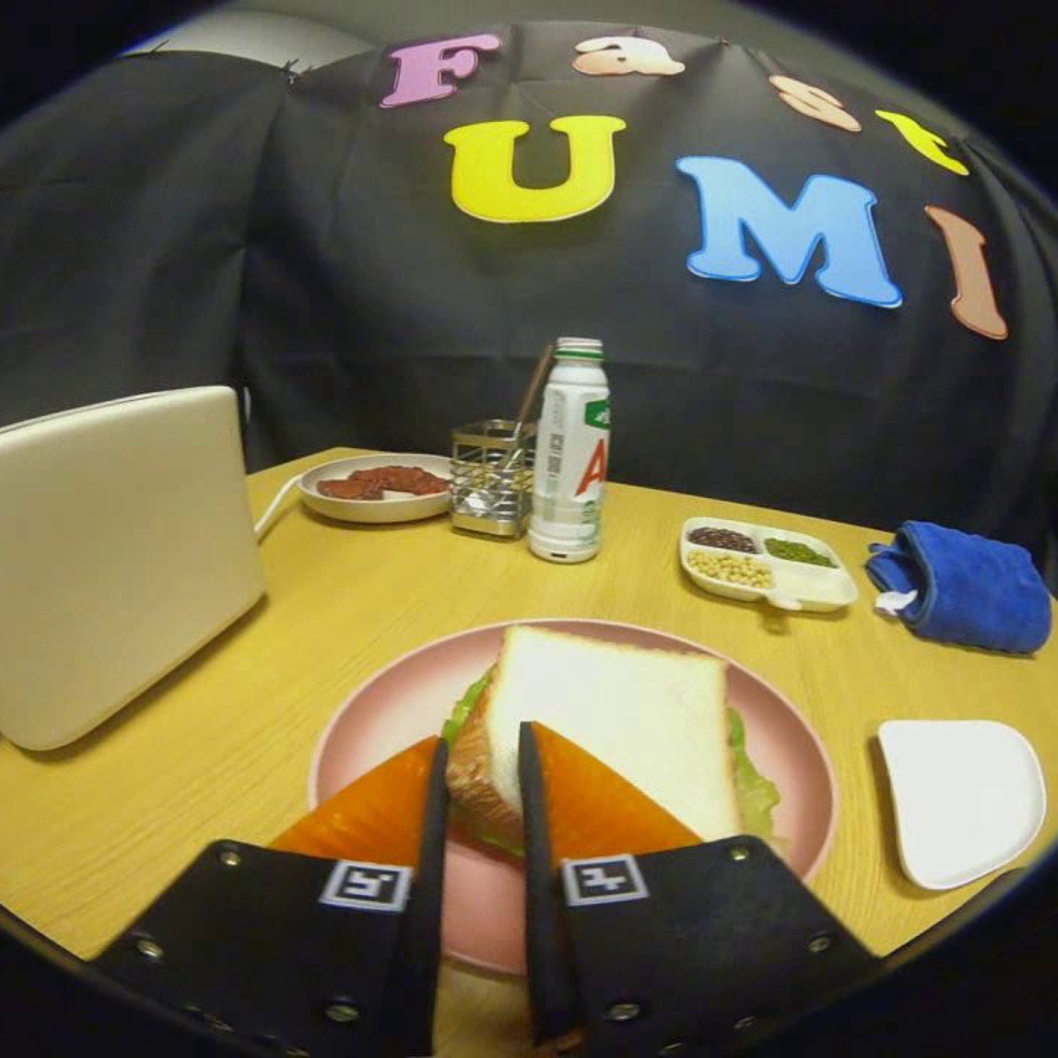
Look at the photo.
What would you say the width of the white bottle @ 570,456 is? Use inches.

2 in

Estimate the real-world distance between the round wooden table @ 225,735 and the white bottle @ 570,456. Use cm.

32 cm

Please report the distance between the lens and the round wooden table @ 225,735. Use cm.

19 cm

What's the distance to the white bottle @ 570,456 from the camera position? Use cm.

36 cm

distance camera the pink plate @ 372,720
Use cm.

20 cm

